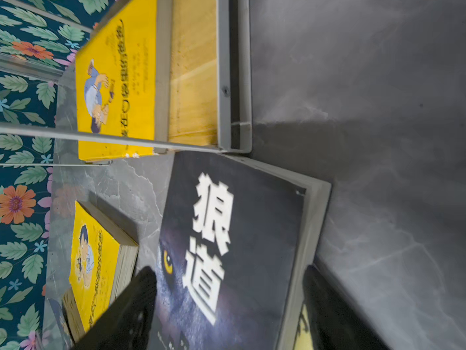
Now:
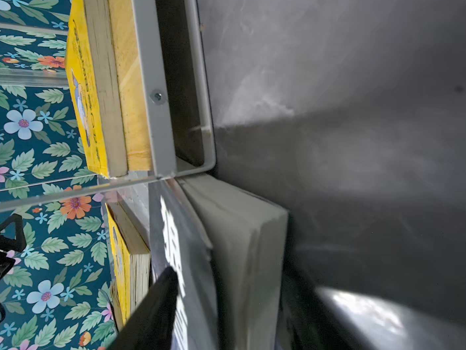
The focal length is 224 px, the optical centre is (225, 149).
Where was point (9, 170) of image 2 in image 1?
out of view
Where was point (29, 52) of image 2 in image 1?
[6, 33]
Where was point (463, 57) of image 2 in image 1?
[424, 92]
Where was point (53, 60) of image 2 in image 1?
[30, 48]
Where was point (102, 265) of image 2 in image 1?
[33, 283]
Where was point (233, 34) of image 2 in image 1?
[282, 61]
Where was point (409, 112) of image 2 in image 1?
[399, 116]
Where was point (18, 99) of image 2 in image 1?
out of view
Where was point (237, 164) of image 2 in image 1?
[273, 150]
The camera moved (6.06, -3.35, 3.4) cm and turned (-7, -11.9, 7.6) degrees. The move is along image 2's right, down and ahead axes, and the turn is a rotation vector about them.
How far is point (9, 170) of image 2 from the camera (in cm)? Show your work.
Match in image 1: out of view, so can't triangulate
Estimated depth ~ 66.6 cm
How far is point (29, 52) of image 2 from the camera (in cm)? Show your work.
Match in image 1: (6, 33)
Lens distortion: small, but non-square pixels can throw off triangulation
Estimated depth ~ 56.6 cm
